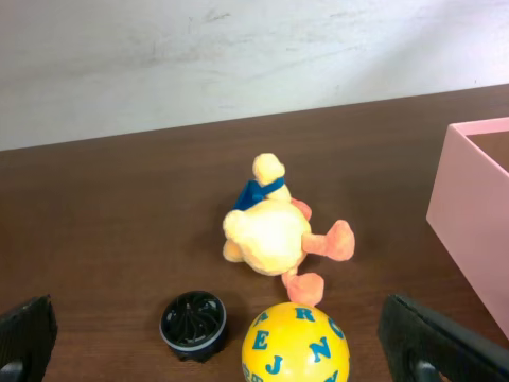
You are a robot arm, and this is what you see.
Relative to the yellow plush duck, which way, left or right in the camera view, is the gripper's sideways misalignment?
left
If this photo were flipped vertically, would the yellow lettered ball appear on the right or left side of the gripper?
right
A caption banner slides in from one edge of the photo. From which edge, bottom or top, must it come to cover the yellow plush duck before the yellow lettered ball?
top
